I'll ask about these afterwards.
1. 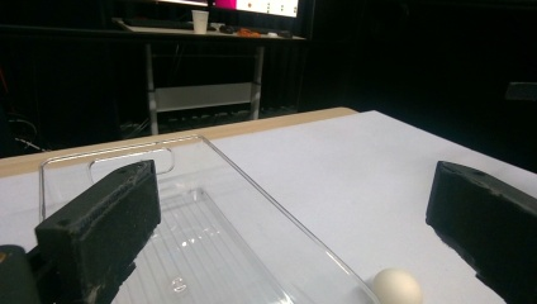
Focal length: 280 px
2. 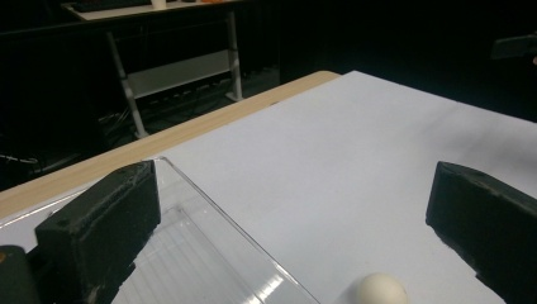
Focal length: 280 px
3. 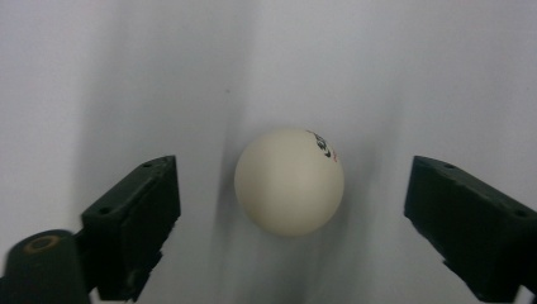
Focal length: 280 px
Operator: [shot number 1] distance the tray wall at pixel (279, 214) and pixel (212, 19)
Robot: Roughly 149.0 cm.
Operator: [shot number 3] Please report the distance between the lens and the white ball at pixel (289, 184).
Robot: Depth: 8.9 cm.
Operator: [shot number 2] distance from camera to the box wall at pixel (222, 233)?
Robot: About 31.6 cm from the camera.
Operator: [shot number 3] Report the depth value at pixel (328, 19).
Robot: It's 12.0 cm away.
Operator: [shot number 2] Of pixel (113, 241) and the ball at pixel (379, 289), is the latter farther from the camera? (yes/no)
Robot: Yes
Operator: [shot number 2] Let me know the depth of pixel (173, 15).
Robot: It's 106.1 cm away.
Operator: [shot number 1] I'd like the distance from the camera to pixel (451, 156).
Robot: Pixel (451, 156) sits about 55.0 cm away.
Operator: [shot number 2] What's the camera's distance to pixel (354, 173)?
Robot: Roughly 39.8 cm.
